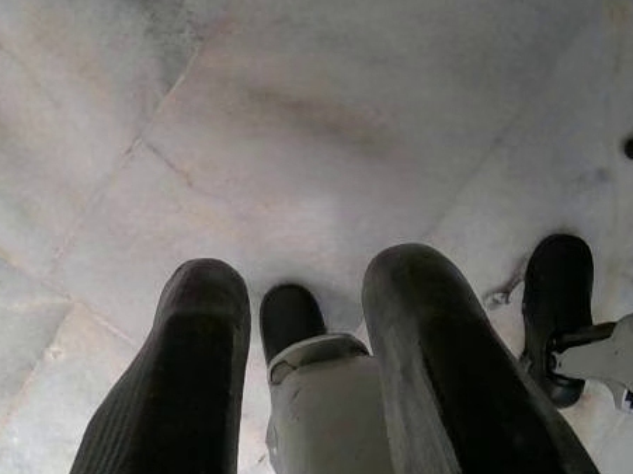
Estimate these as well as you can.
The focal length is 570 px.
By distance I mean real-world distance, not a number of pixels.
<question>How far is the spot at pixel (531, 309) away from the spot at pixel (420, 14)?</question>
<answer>34.9 cm</answer>
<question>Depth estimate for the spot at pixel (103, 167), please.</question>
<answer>61.1 cm</answer>
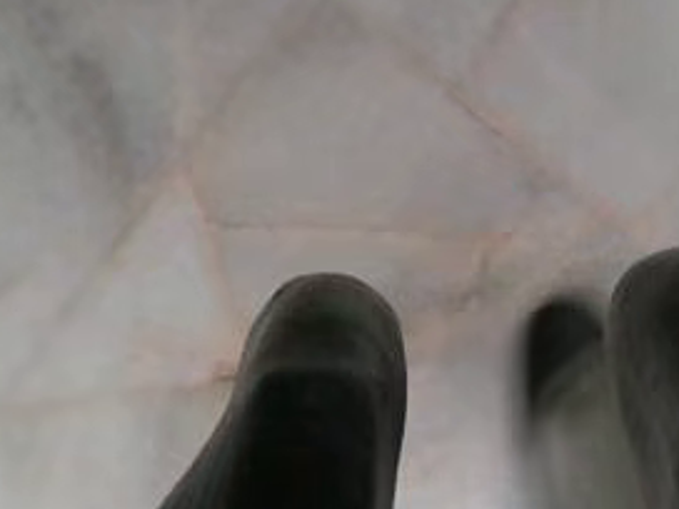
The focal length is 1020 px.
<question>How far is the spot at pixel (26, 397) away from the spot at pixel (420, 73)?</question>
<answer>32.1 cm</answer>
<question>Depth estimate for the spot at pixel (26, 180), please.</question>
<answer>65.0 cm</answer>
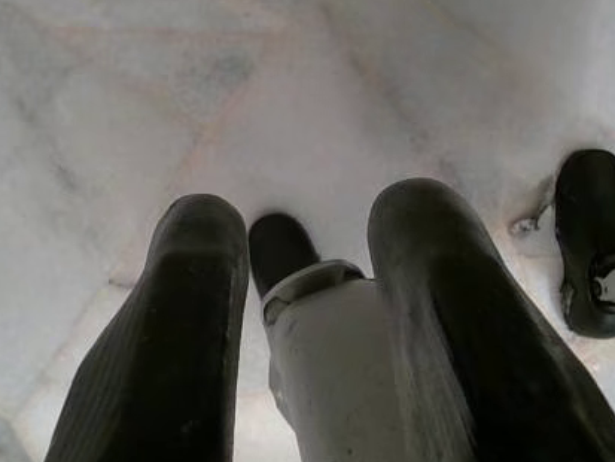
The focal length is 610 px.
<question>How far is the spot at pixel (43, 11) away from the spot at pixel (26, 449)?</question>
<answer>47.3 cm</answer>
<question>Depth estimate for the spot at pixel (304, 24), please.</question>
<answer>61.6 cm</answer>
